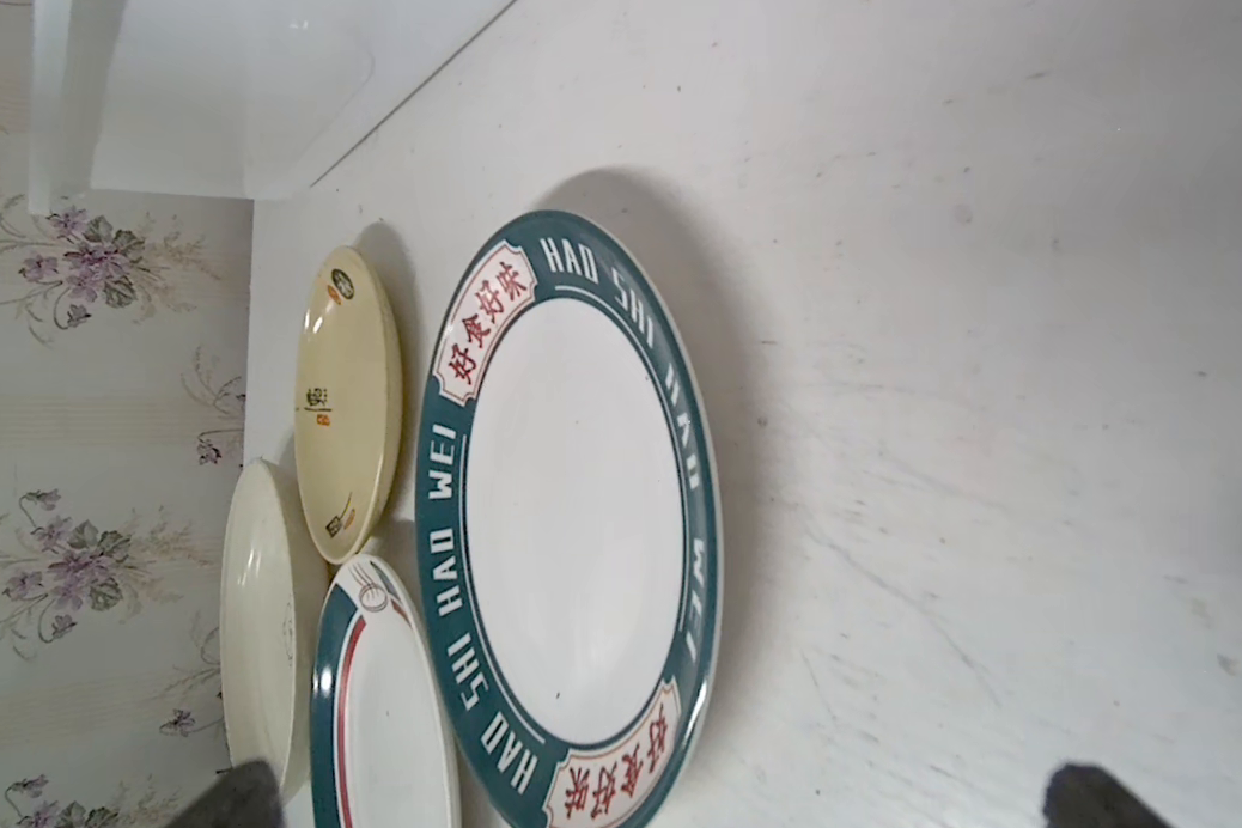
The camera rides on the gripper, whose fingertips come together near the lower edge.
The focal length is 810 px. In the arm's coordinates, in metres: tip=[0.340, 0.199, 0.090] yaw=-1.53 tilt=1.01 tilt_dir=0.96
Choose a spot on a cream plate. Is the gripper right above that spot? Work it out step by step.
Cream plate: pixel (351, 349)
Where the gripper would land: (1021, 671)
Error right in the image ≈ -0.368 m
Error up in the image ≈ 0.075 m
Image right, in the arm's axes = (cos(yaw), sin(yaw)) = (cos(-1.53), sin(-1.53)) = (0.041, -0.999)
Image up, in the arm's axes = (-sin(yaw), cos(yaw)) = (0.999, 0.041)
Move = error right × image right + error up × image up = -0.368 × (0.041, -0.999) + 0.075 × (0.999, 0.041) = (0.060, 0.371) m
Goal = tip + move = (0.340, 0.199) + (0.060, 0.371) = (0.400, 0.570) m
Length of the move = √(0.060² + 0.371²) = 0.376 m
Lined up (within 0.02 m)? 0.376 ≥ 0.02, so no
